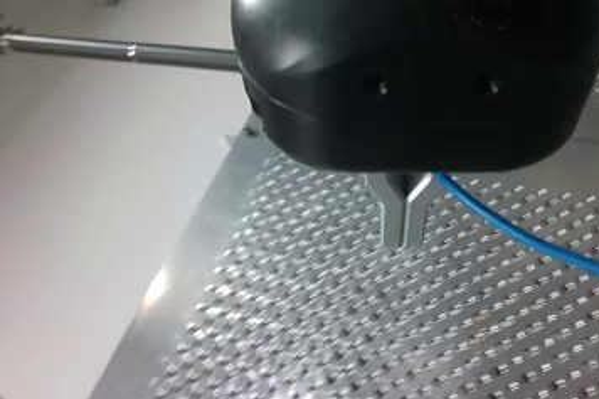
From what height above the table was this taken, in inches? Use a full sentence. The camera is 15.1 inches above the table.
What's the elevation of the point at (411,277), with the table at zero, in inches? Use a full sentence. Relative to the table, the height of the point at (411,277) is 0.0 inches.
